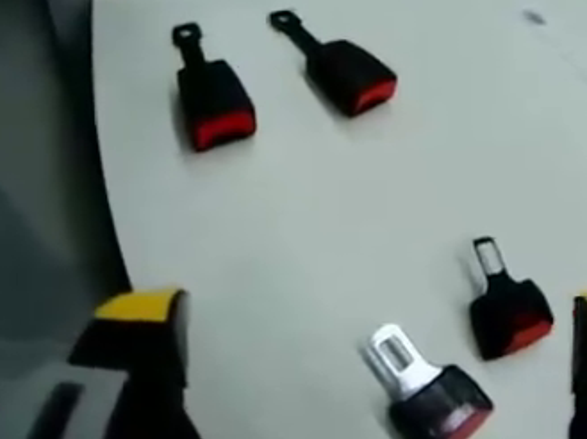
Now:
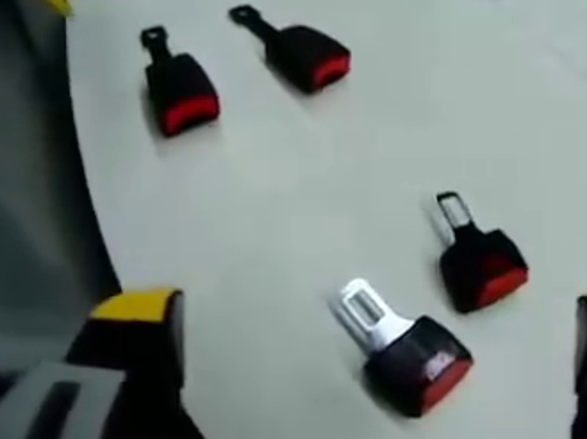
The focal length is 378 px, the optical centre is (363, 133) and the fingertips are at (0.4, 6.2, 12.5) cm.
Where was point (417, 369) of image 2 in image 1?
[442, 417]
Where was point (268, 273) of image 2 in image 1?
[297, 312]
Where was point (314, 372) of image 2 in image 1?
[336, 410]
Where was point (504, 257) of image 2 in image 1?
[532, 309]
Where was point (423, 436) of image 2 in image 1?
out of view
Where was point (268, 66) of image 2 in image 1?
[308, 82]
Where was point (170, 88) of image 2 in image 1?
[203, 97]
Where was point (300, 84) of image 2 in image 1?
[341, 106]
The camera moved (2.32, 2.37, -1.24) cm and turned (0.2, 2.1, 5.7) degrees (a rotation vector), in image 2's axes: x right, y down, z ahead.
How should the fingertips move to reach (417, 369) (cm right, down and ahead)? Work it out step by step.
Match in image 1: (442, 417)
Lens distortion: too large to triangulate
Depth ≈ 17.1 cm
Right of the camera ≈ 2.9 cm
Down from the camera ≈ 12.6 cm
From the fingertips = (right, down, depth) - fingertips = (2.9, 12.6, 17.1) - (0.4, 6.2, 12.5) = (2.5, 6.4, 4.6) cm
Between the fingers? no
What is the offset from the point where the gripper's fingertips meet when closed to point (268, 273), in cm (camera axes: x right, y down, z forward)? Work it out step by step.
Match in image 1: (297, 312)
Lens distortion: too large to triangulate
Depth ≈ 21.5 cm
Right of the camera ≈ -5.8 cm
Down from the camera ≈ 8.6 cm
From the fingertips = (right, down, depth) - fingertips = (-5.8, 8.6, 21.5) - (0.4, 6.2, 12.5) = (-6.2, 2.4, 9.0) cm
Between the fingers? no
